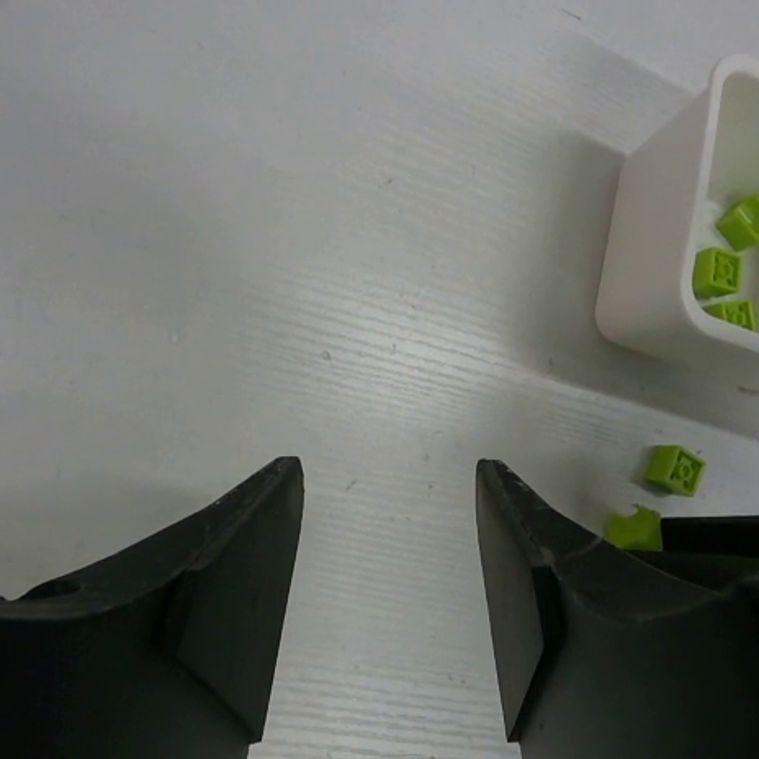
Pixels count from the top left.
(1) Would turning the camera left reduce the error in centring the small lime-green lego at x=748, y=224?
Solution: no
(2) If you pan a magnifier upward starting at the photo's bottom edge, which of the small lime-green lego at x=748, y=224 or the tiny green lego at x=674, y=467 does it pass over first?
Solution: the tiny green lego
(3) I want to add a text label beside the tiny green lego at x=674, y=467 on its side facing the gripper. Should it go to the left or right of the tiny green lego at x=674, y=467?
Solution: left
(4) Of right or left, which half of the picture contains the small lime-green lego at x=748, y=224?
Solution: right
